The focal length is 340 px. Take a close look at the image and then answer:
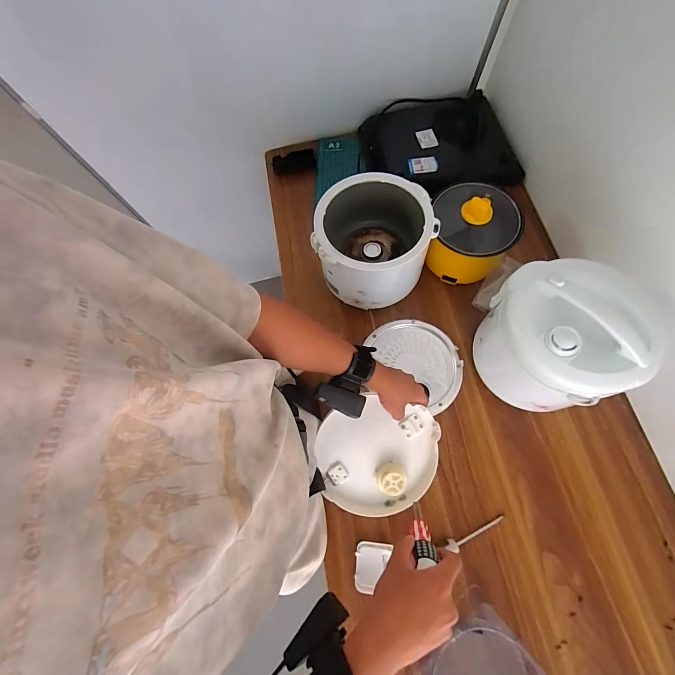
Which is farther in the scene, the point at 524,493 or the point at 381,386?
the point at 524,493

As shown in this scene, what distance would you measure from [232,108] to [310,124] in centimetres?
27.0

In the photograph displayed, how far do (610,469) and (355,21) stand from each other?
39.97 inches

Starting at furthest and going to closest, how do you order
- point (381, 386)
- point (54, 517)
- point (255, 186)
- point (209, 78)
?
point (255, 186) → point (209, 78) → point (381, 386) → point (54, 517)

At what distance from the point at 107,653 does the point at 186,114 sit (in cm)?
143.1

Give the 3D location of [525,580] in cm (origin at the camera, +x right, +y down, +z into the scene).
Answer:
(30.3, 39.3, 54.1)

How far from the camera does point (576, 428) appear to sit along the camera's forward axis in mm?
615

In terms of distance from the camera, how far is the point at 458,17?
685mm

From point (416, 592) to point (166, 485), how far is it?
276mm

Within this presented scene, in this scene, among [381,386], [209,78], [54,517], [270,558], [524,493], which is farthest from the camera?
[209,78]

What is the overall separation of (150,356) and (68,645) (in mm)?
159

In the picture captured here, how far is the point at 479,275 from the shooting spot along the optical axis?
2.301 feet

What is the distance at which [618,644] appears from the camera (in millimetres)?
506

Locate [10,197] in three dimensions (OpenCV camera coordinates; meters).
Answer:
(-0.186, -0.079, 0.193)

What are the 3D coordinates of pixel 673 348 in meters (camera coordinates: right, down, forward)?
(0.537, 0.018, 0.540)

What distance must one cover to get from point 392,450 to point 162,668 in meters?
0.414

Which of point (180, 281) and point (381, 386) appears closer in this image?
point (180, 281)

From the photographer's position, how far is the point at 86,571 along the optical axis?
0.171 meters

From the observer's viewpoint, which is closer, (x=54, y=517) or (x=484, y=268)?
(x=54, y=517)

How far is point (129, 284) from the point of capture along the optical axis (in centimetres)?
25.2

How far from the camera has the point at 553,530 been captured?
1.835ft

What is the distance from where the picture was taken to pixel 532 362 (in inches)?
18.49

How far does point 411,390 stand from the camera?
52.8 cm
